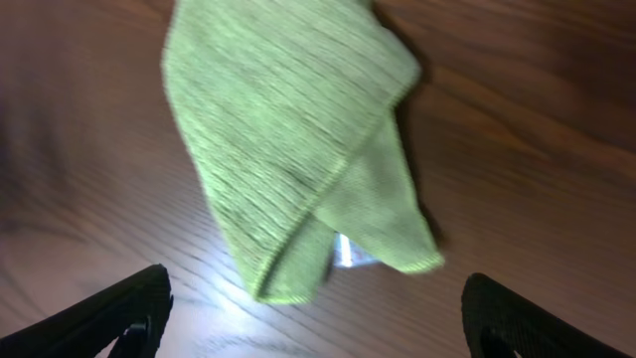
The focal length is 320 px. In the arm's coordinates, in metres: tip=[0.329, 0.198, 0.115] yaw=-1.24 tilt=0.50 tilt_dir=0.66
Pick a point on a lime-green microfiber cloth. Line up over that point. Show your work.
Lime-green microfiber cloth: at (290, 74)
Where the gripper would land: (346, 240)
Error right in the image ≈ -0.033 m
Error up in the image ≈ 0.102 m
Image right, in the arm's axes = (cos(yaw), sin(yaw)) = (cos(-1.24), sin(-1.24)) = (0.325, -0.946)
Image up, in the arm's axes = (-sin(yaw), cos(yaw)) = (0.946, 0.325)
Move = error right × image right + error up × image up = -0.033 × (0.325, -0.946) + 0.102 × (0.946, 0.325) = (0.086, 0.064) m
New position = tip + move = (0.329, 0.198) + (0.086, 0.064) = (0.415, 0.262) m
Length of the move = √(0.086² + 0.064²) = 0.107 m
Lined up before the move (within 0.02 m)? 0.107 ≥ 0.02, so no
